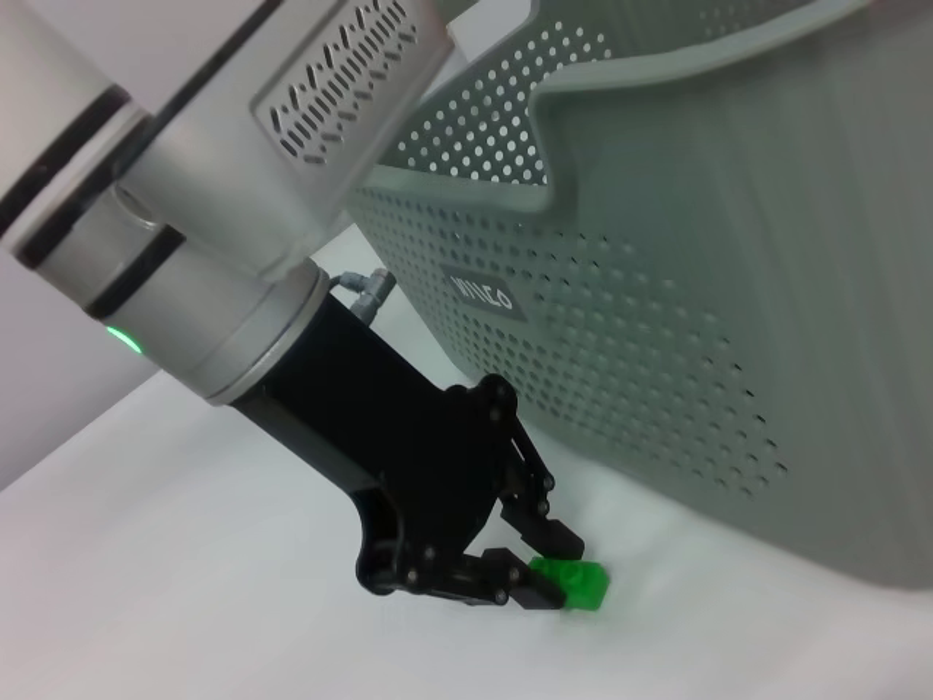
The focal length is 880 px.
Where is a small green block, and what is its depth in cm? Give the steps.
Pixel: (580, 579)
Edges: (566, 607), (570, 562)
Apparent size = sqrt((570 - 566)^2 + (607 - 562)^2) = 45 px
Real size: about 1.7 cm
Depth = focal length * real size / apparent size = 880 * 1.7 / 45 = 33.2 cm
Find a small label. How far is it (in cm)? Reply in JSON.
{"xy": [487, 292], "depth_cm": 34.0}
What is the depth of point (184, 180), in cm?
20.3
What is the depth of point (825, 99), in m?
0.173
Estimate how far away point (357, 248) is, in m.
0.747
